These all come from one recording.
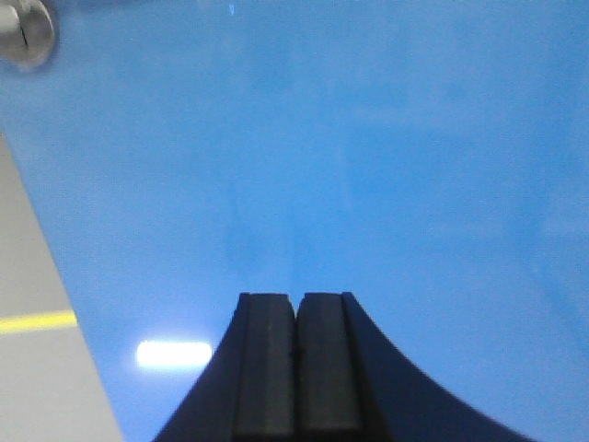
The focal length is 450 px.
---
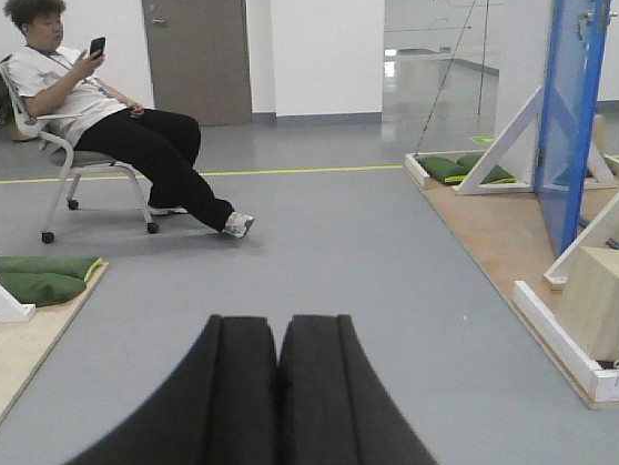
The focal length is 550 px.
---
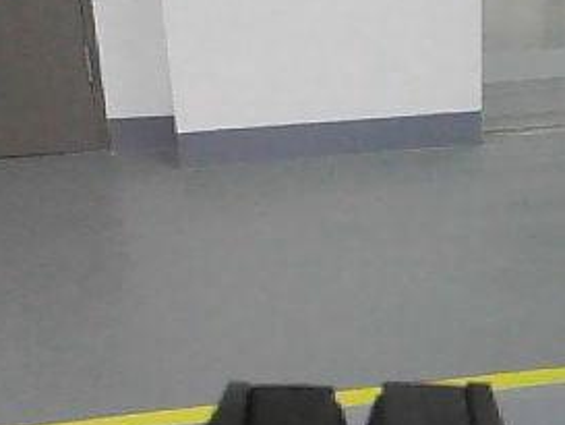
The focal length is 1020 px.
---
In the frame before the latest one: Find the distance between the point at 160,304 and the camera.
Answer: 199.8 centimeters.
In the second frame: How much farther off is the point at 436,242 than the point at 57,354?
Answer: 74.9 centimeters.
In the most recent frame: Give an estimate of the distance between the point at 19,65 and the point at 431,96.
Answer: 129.2 centimeters.
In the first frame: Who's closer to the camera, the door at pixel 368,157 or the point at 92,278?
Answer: The door at pixel 368,157.
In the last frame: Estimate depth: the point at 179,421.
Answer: 181.5 centimeters.
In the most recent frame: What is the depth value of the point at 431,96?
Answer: 314.6 centimeters.
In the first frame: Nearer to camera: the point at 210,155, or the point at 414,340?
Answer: The point at 210,155.
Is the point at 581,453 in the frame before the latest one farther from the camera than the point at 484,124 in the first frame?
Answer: Yes.
